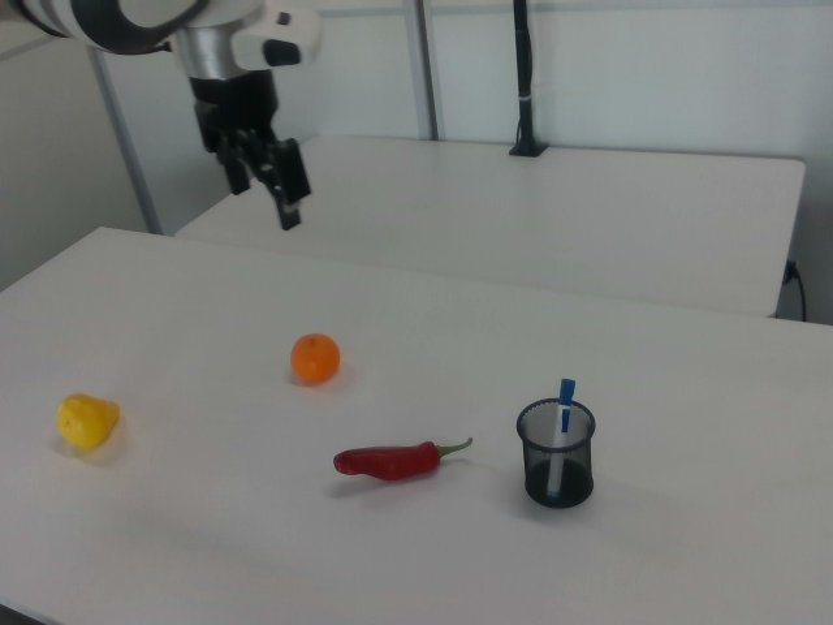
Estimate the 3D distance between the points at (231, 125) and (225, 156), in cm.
8.9
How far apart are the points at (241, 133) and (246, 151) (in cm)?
1.7
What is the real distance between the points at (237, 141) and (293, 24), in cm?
13.5
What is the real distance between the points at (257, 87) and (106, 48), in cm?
15.1
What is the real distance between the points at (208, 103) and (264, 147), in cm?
6.4
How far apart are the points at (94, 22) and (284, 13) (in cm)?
18.0
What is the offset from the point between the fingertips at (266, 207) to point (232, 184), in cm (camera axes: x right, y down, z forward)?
-3.8, -2.6, 1.0
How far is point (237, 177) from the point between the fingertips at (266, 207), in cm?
4.8
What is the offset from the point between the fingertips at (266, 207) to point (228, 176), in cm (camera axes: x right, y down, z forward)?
-4.0, -3.3, 0.2
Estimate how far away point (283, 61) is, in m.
0.680
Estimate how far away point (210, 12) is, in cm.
64.1
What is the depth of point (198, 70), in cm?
67.8
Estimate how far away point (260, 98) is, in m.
0.717
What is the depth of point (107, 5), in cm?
55.7
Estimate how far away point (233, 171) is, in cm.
83.5
